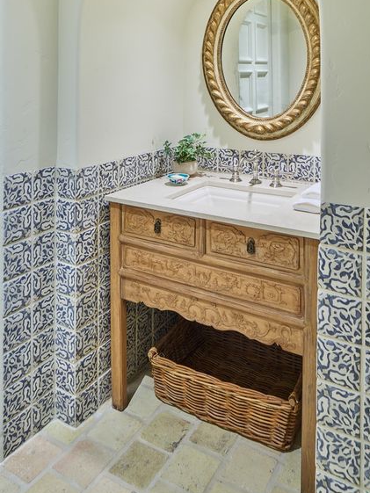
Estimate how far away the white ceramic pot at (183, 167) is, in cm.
219.1
